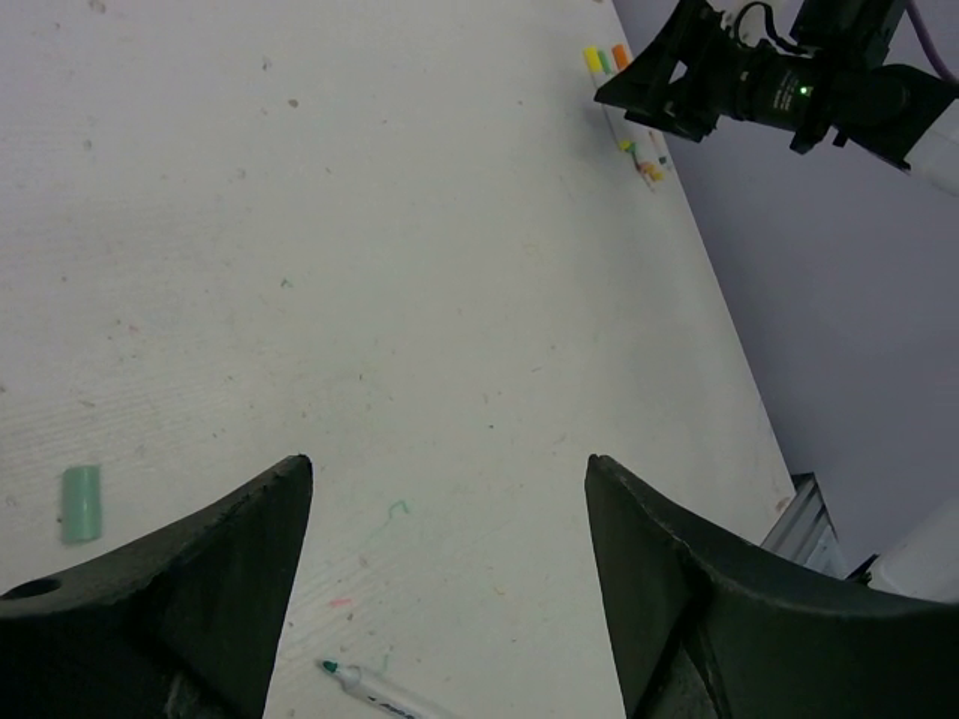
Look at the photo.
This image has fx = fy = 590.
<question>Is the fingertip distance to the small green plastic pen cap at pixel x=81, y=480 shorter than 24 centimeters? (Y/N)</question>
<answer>Y.</answer>
